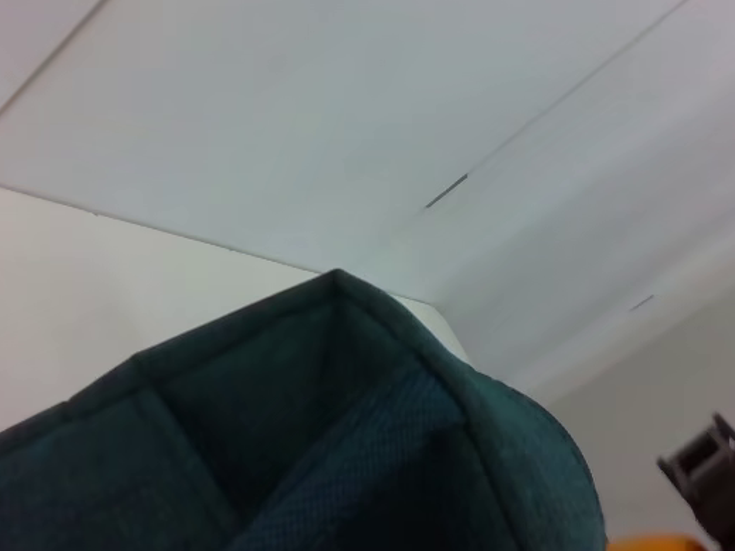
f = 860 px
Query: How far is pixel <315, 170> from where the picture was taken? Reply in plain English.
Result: Along the camera's viewing axis, pixel <315, 170> is 59.0 cm out.
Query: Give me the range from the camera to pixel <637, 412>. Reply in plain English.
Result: Pixel <637, 412> appears at a camera distance of 174.9 cm.
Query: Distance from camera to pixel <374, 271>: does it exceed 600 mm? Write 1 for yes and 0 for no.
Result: 1
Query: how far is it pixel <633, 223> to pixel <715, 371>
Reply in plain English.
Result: The segment joining pixel <633, 223> and pixel <715, 371> has a length of 80.8 cm.
